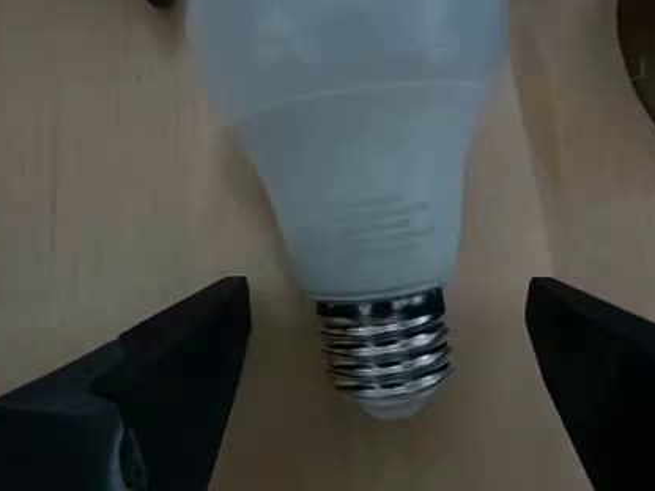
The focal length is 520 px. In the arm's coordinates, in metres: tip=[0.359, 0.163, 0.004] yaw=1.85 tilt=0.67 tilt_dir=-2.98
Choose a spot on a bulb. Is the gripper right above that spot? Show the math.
Bulb: pixel (345, 13)
Spot straight below the gripper: (393, 301)
Gap right in the image ≈ -0.015 m
Gap up in the image ≈ 0.034 m
Image right, in the arm's axes = (cos(yaw), sin(yaw)) = (cos(1.85), sin(1.85)) = (-0.276, 0.961)
Image up, in the arm's axes = (-sin(yaw), cos(yaw)) = (-0.961, -0.276)
Move = gap right × image right + gap up × image up = -0.015 × (-0.276, 0.961) + 0.034 × (-0.961, -0.276) = (-0.029, -0.024) m
New position = tip + move = (0.359, 0.163) + (-0.029, -0.024) = (0.330, 0.139) m
Distance to move = √((-0.029)² + (-0.024)²) = 0.038 m
Lined up (within 0.02 m)? 0.038 ≥ 0.02, so no
